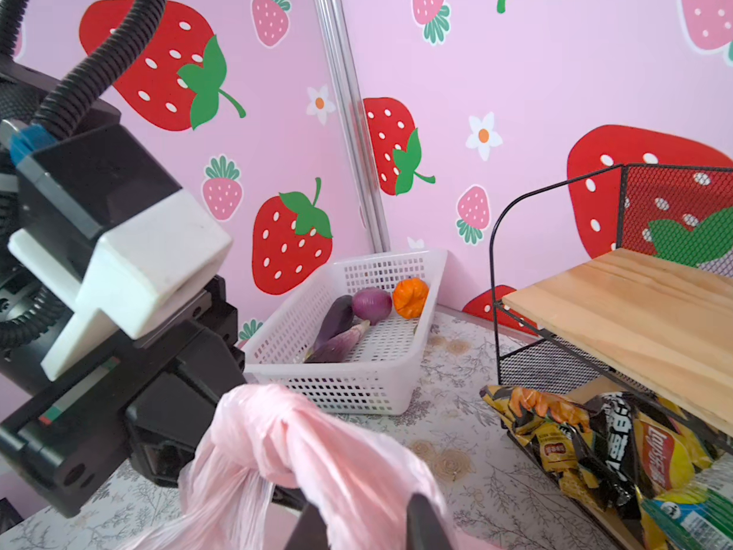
Q: Compare the depth of the point at (289, 128) and the point at (415, 427); which is closer to the camera?
[A] the point at (289, 128)
[B] the point at (415, 427)
A: B
Q: Please give distance of the handle at pixel (346, 475) from the point at (713, 5).
[A] 48.6 cm
[B] 104.3 cm
A: A
Q: The point at (713, 5) is it farther from camera than the handle at pixel (346, 475)?
[A] Yes
[B] No
A: A
Q: Could you estimate how far the point at (250, 185) is from the camera?
[A] 146.2 cm
[B] 641.6 cm
[C] 306.3 cm
[D] 69.8 cm
A: D
